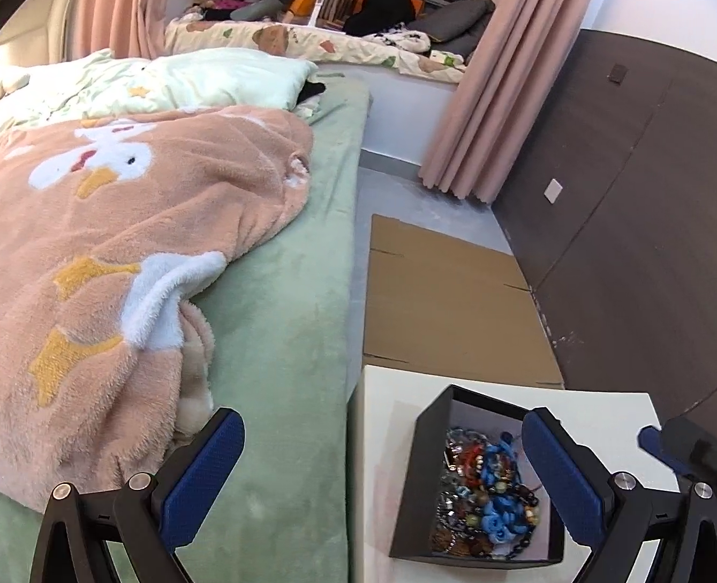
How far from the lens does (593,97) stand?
35.84 inches

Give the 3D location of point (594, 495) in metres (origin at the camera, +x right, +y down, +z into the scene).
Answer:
(0.056, 0.048, 0.052)

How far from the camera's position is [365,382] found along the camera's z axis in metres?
0.262

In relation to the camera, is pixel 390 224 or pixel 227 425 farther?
pixel 390 224

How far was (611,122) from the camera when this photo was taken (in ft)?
2.697

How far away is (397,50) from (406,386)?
1.530 metres

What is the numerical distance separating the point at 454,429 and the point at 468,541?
0.091 meters

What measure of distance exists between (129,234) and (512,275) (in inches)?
52.72

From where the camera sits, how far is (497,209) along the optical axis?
162.5 centimetres

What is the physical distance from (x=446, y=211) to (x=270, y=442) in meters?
1.481

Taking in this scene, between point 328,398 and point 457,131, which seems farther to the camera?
point 457,131

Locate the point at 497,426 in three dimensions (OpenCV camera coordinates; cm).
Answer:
(10.8, 10.5, 22.6)

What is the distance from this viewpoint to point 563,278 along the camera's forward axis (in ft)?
3.388

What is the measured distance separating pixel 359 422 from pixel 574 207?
1199 millimetres

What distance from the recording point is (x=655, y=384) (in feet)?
1.831

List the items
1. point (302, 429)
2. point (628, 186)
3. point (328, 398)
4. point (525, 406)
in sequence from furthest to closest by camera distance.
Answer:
1. point (628, 186)
2. point (525, 406)
3. point (328, 398)
4. point (302, 429)

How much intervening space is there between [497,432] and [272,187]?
0.364m

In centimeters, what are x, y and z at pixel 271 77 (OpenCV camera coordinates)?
(-18.8, -44.9, 57.0)

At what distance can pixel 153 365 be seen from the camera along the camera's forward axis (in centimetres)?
17.4

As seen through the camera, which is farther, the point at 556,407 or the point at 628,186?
the point at 628,186

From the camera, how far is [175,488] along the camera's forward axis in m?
0.060

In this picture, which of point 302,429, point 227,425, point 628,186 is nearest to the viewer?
point 227,425

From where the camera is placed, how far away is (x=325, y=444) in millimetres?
221
